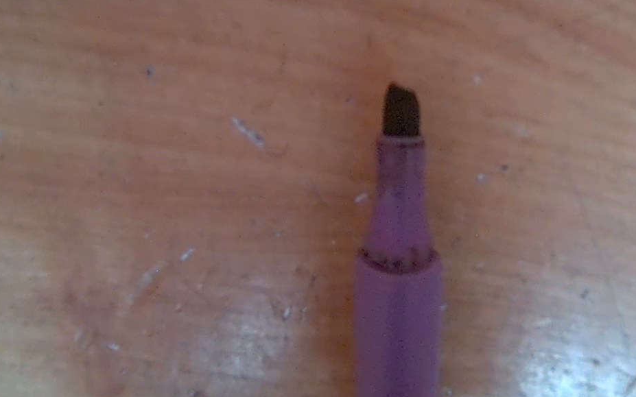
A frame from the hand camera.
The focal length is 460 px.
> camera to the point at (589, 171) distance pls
around 0.075 m
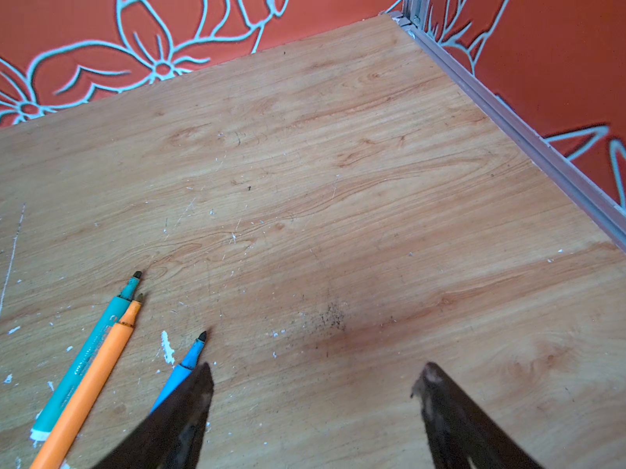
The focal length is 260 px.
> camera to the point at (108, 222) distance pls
around 0.298 m
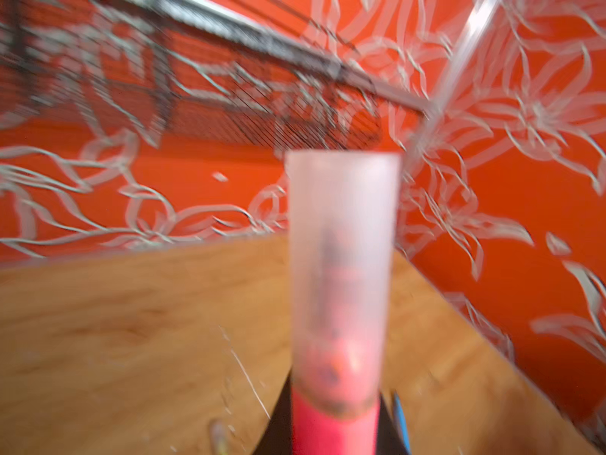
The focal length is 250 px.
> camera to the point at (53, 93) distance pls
around 0.357 m
